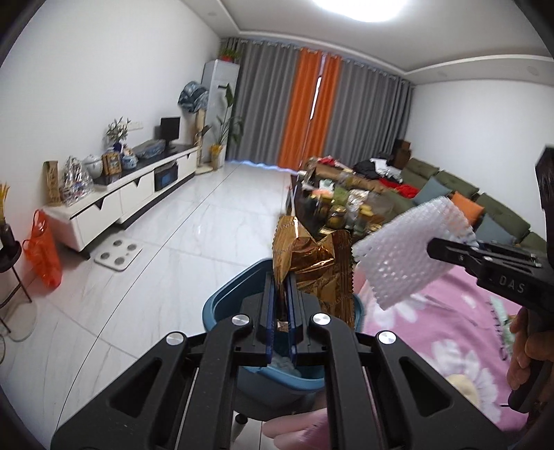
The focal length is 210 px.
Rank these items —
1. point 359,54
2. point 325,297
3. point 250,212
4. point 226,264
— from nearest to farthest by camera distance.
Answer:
point 325,297 < point 226,264 < point 250,212 < point 359,54

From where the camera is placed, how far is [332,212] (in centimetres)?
111.5

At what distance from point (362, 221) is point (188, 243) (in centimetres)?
113.1

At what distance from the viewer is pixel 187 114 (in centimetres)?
258.0

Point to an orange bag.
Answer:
[43, 253]

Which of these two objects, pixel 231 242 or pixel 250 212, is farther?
pixel 250 212

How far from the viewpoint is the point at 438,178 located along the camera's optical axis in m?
1.98

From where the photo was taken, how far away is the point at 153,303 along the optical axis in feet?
2.90

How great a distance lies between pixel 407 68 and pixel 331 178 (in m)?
2.61

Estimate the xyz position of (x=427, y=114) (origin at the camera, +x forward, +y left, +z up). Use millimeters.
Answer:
(2479, -2445, 1783)

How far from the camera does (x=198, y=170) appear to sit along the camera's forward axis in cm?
280.4

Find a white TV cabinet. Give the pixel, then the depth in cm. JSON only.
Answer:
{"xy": [118, 204], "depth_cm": 121.2}

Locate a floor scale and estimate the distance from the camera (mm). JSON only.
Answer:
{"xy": [118, 254], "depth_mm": 1091}

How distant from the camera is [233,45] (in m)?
2.64

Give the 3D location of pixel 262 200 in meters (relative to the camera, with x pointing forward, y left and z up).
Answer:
(2.322, 0.171, 0.253)

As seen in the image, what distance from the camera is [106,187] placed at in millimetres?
1065

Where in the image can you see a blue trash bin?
[225,305]

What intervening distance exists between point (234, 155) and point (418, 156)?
3.15m

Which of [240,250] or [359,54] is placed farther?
[359,54]

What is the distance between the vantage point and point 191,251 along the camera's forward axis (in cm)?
132.9

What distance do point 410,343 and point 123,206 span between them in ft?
5.66

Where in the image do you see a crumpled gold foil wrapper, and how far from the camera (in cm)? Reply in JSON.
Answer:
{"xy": [313, 267], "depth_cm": 12.4}
